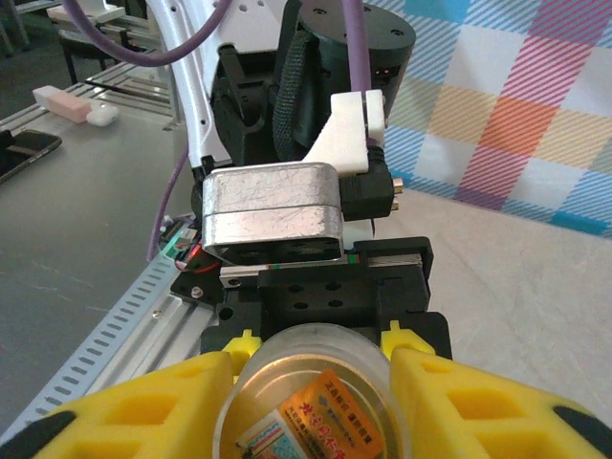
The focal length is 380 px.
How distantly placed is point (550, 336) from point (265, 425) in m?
0.49

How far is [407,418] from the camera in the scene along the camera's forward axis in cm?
8.2

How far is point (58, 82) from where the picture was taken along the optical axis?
7.364 feet

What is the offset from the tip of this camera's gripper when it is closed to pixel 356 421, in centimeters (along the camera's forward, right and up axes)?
(-1.9, 0.9, -0.2)

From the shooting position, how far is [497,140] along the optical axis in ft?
2.04

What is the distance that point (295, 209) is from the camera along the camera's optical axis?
0.10m

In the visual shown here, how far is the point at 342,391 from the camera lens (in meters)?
0.08

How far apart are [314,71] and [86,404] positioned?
0.15 m

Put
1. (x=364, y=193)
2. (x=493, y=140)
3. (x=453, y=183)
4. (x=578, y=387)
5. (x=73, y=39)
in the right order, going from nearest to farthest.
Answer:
(x=364, y=193), (x=578, y=387), (x=493, y=140), (x=453, y=183), (x=73, y=39)

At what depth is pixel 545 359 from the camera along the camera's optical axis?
42.9 cm

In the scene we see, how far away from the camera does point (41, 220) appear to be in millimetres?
526

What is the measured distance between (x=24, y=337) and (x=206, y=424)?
0.43 meters

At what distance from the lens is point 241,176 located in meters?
0.11

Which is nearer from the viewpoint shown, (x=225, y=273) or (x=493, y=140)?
(x=225, y=273)

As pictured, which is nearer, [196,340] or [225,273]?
[225,273]

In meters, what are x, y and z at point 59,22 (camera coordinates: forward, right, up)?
(1.110, -0.721, 0.621)

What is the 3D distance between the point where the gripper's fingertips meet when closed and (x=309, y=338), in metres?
0.008

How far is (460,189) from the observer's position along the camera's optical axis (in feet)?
2.30

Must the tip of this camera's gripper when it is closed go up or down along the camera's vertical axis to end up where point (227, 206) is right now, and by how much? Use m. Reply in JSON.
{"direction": "up", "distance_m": 0.042}

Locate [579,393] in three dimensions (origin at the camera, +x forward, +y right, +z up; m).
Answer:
(0.402, 0.299, -0.176)

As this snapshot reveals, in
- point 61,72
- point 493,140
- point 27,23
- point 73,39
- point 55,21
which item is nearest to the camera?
point 493,140

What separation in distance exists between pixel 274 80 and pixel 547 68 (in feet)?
1.72

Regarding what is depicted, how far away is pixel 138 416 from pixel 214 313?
1.255 feet

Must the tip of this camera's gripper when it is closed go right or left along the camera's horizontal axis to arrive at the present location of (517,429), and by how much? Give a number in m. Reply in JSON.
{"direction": "right", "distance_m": 0.032}

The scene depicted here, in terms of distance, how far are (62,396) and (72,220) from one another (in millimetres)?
263

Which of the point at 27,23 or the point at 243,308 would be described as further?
the point at 27,23

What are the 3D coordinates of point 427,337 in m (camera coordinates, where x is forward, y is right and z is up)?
(0.142, 0.048, -0.040)
